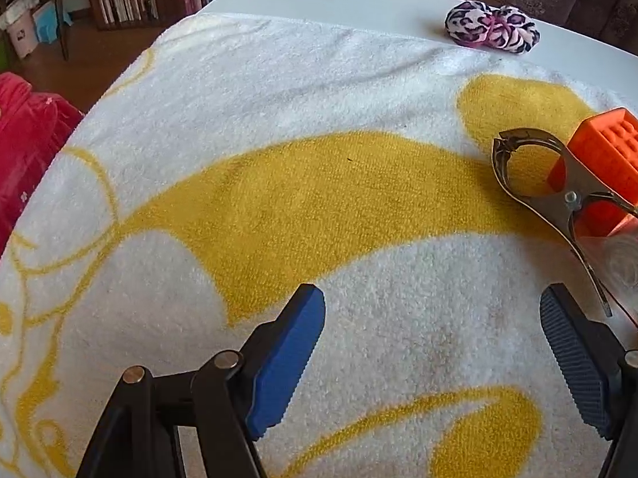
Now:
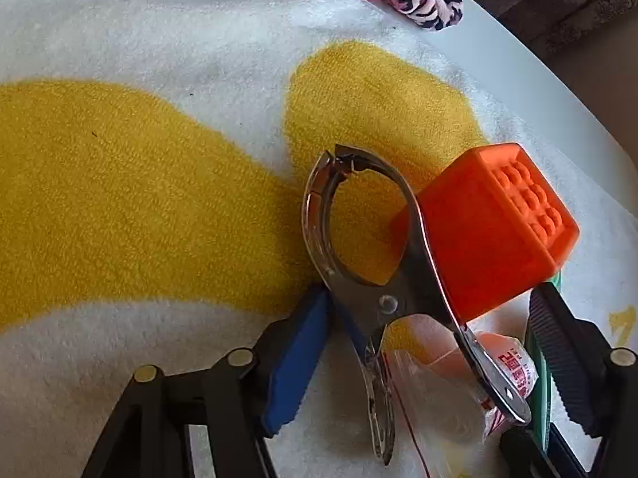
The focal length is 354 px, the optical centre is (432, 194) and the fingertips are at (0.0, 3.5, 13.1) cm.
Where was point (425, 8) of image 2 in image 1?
[513, 39]
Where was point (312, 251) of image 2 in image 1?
[512, 195]
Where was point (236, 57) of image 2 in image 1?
[417, 103]
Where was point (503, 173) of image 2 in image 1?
[610, 131]
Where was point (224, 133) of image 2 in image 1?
[434, 143]
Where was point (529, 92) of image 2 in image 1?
[613, 71]
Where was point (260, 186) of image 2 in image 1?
[468, 166]
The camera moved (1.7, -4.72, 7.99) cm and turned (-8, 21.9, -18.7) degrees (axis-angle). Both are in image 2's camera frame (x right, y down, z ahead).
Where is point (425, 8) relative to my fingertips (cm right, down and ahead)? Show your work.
Match in image 1: (513, 39)
Lens distortion: too large to triangulate
Estimated depth ≈ 21.8 cm
Right of the camera ≈ -0.5 cm
Down from the camera ≈ -12.7 cm
Offset = (right, down, depth) − fingertips = (-0.5, -12.7, 21.8) − (0.0, 3.5, 13.1) = (-0.5, -16.2, 8.7) cm
Is that point where the fingertips would close? no
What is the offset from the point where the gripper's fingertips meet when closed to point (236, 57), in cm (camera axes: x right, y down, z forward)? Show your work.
Match in image 1: (417, 103)
Lens distortion: too large to triangulate
Estimated depth ≈ 12.9 cm
Right of the camera ≈ -8.6 cm
Down from the camera ≈ -6.0 cm
Offset = (right, down, depth) − fingertips = (-8.6, -6.0, 12.9) − (0.0, 3.5, 13.1) = (-8.6, -9.5, -0.2) cm
Is that point where the fingertips would close? no
